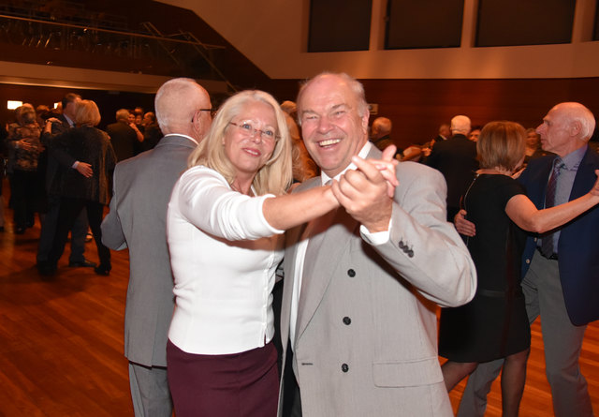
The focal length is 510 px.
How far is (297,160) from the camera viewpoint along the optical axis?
2.78 meters

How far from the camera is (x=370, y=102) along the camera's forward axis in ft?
41.6

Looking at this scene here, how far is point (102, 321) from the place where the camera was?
4383 mm

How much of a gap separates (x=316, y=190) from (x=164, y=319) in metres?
1.41

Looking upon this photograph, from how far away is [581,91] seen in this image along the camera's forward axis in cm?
927

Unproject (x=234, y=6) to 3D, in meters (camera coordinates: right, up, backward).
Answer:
(-1.89, 5.86, -14.92)

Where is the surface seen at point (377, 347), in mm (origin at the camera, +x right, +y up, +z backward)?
(219, -388, -1440)

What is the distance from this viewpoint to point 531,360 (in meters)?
3.94

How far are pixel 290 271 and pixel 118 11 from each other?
1612cm

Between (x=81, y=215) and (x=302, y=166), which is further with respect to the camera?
(x=81, y=215)

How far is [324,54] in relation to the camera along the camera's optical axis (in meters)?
13.0

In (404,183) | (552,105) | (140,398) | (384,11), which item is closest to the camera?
(404,183)

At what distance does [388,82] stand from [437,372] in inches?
445

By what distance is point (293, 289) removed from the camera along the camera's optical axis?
1724 mm

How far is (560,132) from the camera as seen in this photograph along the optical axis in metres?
2.79

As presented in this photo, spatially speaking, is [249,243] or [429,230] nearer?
[429,230]

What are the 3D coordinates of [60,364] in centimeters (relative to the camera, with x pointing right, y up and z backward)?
(-168, -110, -362)

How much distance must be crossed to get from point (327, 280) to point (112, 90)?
46.8ft

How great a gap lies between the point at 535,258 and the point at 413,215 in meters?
1.79

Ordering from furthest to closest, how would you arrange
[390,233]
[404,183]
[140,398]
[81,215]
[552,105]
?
[552,105] → [81,215] → [140,398] → [404,183] → [390,233]

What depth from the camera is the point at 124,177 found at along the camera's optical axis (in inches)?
94.0

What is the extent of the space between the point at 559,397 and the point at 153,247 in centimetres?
221

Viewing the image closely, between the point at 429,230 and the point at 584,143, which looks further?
the point at 584,143
